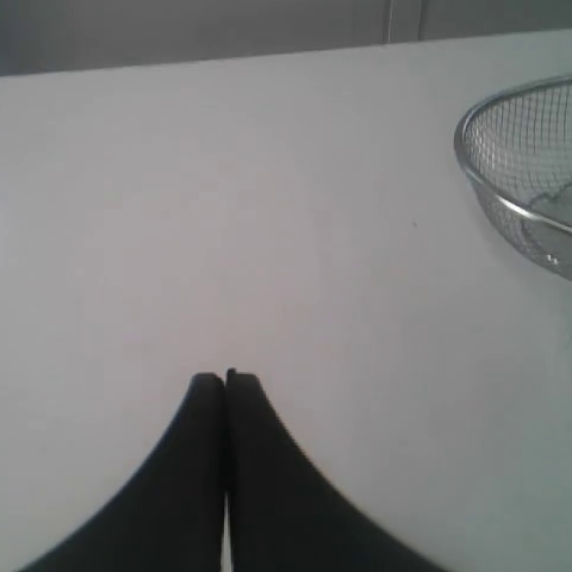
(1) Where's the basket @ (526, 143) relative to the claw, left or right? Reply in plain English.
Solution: To reach the basket @ (526, 143), the hand has to go right.
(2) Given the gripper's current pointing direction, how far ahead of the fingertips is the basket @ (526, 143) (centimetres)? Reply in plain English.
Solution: Projected onto the approach axis, the distance from the fingertips to the basket @ (526, 143) comes to 35.6 cm.
